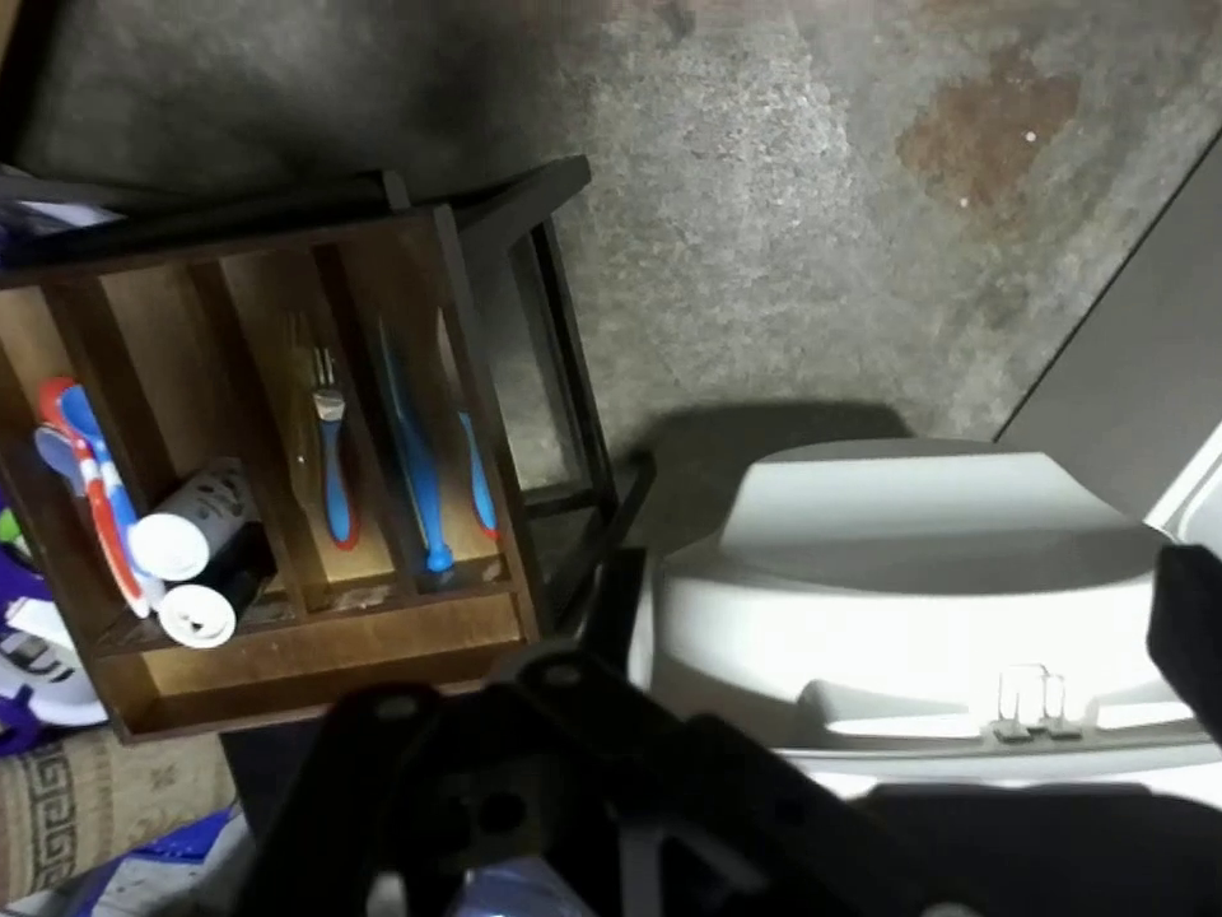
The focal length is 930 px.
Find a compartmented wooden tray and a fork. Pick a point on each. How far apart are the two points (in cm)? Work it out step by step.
Compartmented wooden tray: at (167, 326), depth ~ 56.7 cm
Fork: at (325, 396), depth ~ 56.9 cm
Difference in the image plane ~ 10.3 cm
Depth difference = 56.9 - 56.7 = 0.2 cm
Total distance = sqrt(difference in the image plane**2 + depth difference**2) = sqrt(10.3**2 + 0.2**2) = 10.3 cm
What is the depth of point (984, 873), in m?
0.082
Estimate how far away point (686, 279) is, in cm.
126.3
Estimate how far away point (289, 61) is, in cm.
115.7
